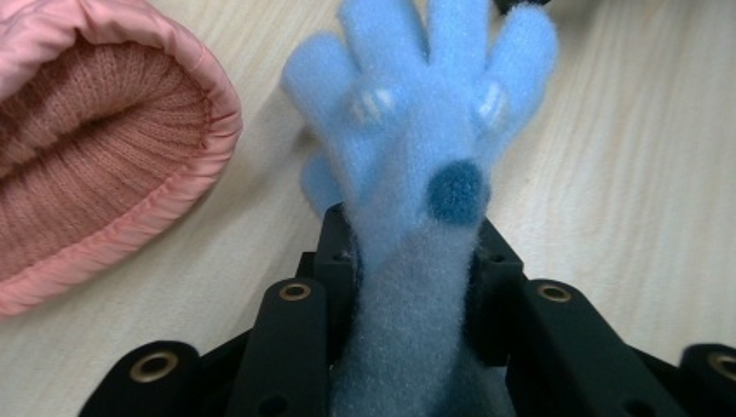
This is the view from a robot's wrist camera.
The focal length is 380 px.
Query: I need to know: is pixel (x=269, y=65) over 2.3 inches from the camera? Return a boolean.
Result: True
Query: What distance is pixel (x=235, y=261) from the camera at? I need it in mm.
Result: 111 millimetres
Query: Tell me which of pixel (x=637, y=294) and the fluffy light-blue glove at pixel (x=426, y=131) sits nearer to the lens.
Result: The fluffy light-blue glove at pixel (x=426, y=131)
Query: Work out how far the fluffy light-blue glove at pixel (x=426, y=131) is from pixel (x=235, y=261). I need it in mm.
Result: 68 millimetres
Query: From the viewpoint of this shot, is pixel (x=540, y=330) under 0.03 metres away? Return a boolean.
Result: False
